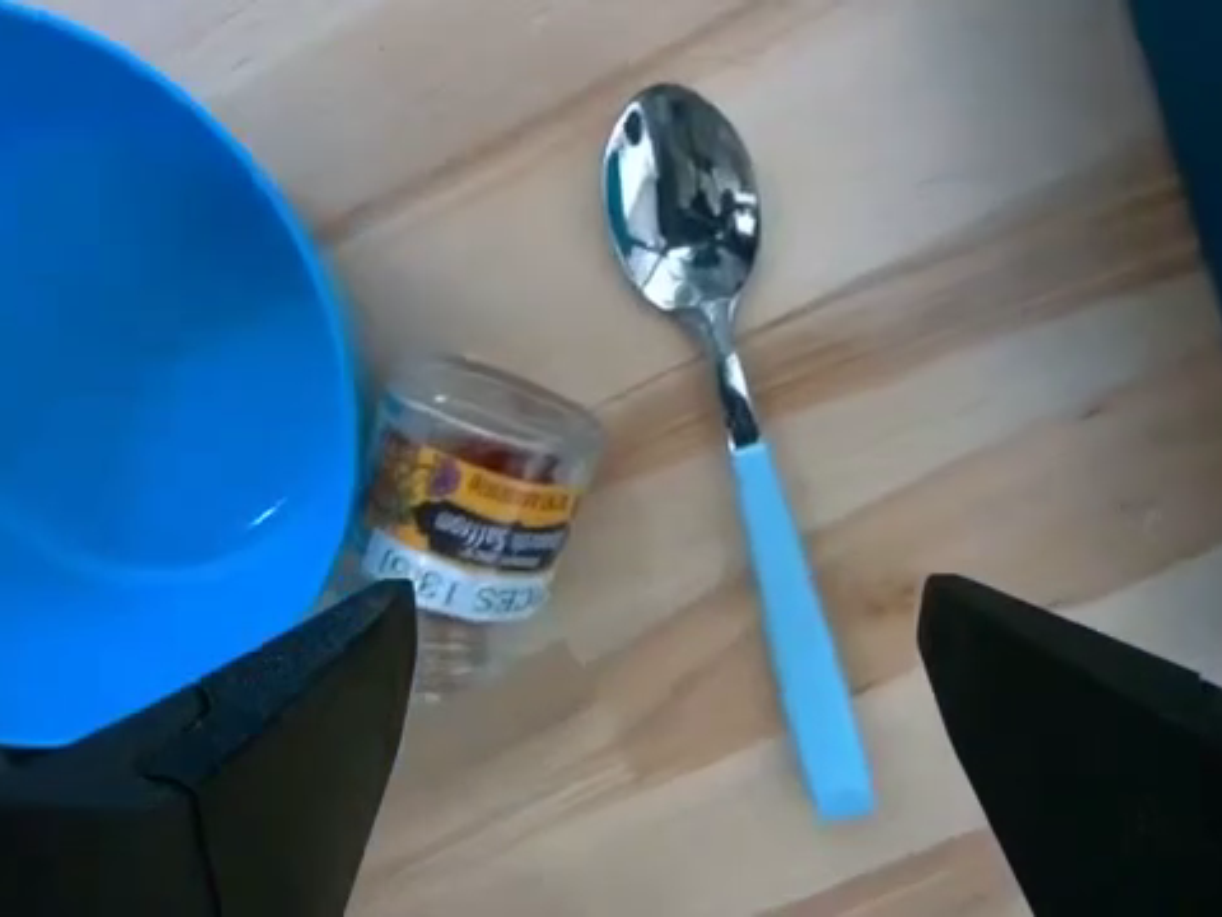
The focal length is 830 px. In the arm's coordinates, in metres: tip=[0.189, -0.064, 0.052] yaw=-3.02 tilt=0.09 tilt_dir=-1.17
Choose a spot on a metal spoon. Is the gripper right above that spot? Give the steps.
Metal spoon: pixel (681, 189)
Where the gripper would land: (652, 472)
Error right in the image ≈ 0.004 m
Error up in the image ≈ 0.057 m
Image right, in the arm's axes = (cos(yaw), sin(yaw)) = (cos(-3.02), sin(-3.02)) = (-0.993, -0.121)
Image up, in the arm's axes = (-sin(yaw), cos(yaw)) = (0.121, -0.993)
Move = error right × image right + error up × image up = 0.004 × (-0.993, -0.121) + 0.057 × (0.121, -0.993) = (0.003, -0.057) m
Target = tip + move = (0.189, -0.064) + (0.003, -0.057) = (0.192, -0.121) m
Length of the move = √(0.003² + (-0.057)²) = 0.057 m
Lined up (within 0.02 m)? 0.057 ≥ 0.02, so no
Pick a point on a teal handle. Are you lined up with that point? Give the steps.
Teal handle: pixel (805, 661)
Where the gripper would land: (652, 472)
Error right in the image ≈ 0.033 m
Error up in the image ≈ -0.039 m
Image right, in the arm's axes = (cos(yaw), sin(yaw)) = (cos(-3.02), sin(-3.02)) = (-0.993, -0.121)
Image up, in the arm's axes = (-sin(yaw), cos(yaw)) = (0.121, -0.993)
Move = error right × image right + error up × image up = 0.033 × (-0.993, -0.121) + (-0.039) × (0.121, -0.993) = (-0.037, 0.035) m
Target = tip + move = (0.189, -0.064) + (-0.037, 0.035) = (0.152, -0.029) m
Length of the move = √((-0.037)² + 0.035²) = 0.051 m
Lined up (within 0.02 m)? 0.051 ≥ 0.02, so no
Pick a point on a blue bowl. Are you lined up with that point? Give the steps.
Blue bowl: pixel (64, 373)
Where the gripper would land: (652, 472)
Error right in the image ≈ -0.124 m
Error up in the image ≈ 0.021 m
Image right, in the arm's axes = (cos(yaw), sin(yaw)) = (cos(-3.02), sin(-3.02)) = (-0.993, -0.121)
Image up, in the arm's axes = (-sin(yaw), cos(yaw)) = (0.121, -0.993)
Move = error right × image right + error up × image up = -0.124 × (-0.993, -0.121) + 0.021 × (0.121, -0.993) = (0.126, -0.006) m
Target = tip + move = (0.189, -0.064) + (0.126, -0.006) = (0.315, -0.070) m
Length of the move = √(0.126² + (-0.006)²) = 0.126 m
Lined up (within 0.02 m)? 0.126 ≥ 0.02, so no
